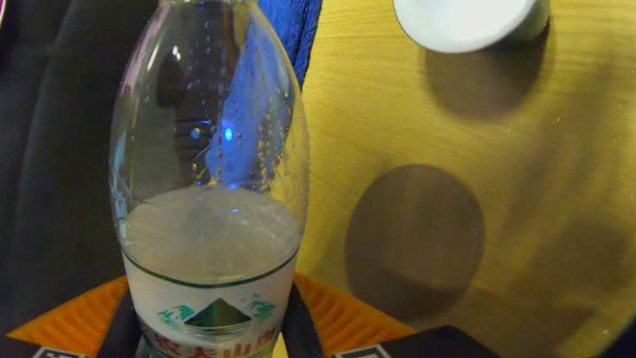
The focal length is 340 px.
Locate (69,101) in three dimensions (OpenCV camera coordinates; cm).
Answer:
(-27.6, -9.3, 28.7)

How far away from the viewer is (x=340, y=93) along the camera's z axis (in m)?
0.260

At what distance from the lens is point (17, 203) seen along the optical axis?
29.2cm

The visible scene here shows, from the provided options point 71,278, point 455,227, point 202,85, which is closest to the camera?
point 202,85

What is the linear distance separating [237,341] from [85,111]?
34.4 centimetres

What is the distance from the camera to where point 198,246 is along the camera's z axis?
8.4 centimetres

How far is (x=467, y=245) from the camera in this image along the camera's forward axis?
0.156 meters

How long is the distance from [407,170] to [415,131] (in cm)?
2.6

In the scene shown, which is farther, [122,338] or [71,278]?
[71,278]

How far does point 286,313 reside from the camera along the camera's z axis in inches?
4.92

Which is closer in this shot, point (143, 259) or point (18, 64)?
point (143, 259)

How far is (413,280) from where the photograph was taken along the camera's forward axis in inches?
7.05

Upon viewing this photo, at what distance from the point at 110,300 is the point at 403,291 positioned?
15.2cm

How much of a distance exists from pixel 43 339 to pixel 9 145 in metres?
0.351

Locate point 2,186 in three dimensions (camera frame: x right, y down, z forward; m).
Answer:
(-0.374, 0.033, 0.273)

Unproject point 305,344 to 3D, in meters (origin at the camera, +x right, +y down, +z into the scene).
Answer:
(0.001, 0.065, 0.103)

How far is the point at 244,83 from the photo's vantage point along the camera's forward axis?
79 mm

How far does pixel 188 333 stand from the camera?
9.3 cm

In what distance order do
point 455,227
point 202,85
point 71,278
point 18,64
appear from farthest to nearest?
point 71,278 > point 18,64 > point 455,227 > point 202,85

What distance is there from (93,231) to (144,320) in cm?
35.9

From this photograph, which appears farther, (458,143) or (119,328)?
(458,143)

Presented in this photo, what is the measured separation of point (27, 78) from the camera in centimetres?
24.8

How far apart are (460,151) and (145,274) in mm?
158
